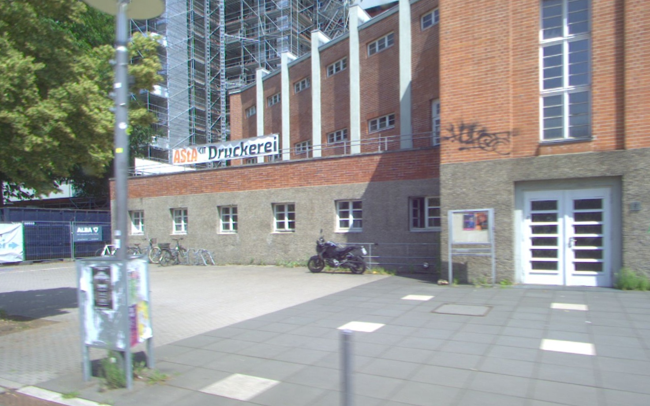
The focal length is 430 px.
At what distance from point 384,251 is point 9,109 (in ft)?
37.1

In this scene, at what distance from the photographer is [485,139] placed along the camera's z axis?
11.0 m

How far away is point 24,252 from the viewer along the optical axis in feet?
70.6

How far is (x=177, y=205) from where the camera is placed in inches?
818

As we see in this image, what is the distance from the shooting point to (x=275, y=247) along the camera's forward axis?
17803 millimetres

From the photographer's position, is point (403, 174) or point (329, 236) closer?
point (403, 174)

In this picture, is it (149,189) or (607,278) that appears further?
(149,189)

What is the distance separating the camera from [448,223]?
11.2 metres

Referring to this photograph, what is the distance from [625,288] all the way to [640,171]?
2540 millimetres

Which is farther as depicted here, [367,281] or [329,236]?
[329,236]

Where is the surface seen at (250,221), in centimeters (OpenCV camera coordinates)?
(-311, 76, 1853)

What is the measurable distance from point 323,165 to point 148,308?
12268mm

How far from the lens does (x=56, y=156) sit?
305 inches

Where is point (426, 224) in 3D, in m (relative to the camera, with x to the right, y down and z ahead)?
(4.07, 0.81, 17.12)

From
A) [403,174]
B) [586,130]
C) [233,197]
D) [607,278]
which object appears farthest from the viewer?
[233,197]

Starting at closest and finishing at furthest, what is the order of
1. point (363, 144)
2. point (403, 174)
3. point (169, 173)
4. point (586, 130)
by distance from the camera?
point (586, 130) → point (403, 174) → point (363, 144) → point (169, 173)

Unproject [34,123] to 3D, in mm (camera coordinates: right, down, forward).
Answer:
(-4281, -1118, 6846)

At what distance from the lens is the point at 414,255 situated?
14.8 metres

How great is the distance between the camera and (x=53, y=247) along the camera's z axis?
912 inches

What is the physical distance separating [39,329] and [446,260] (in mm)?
8840

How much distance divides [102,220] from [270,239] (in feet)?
42.2

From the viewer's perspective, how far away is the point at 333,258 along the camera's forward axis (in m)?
14.1

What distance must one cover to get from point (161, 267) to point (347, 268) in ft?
27.6
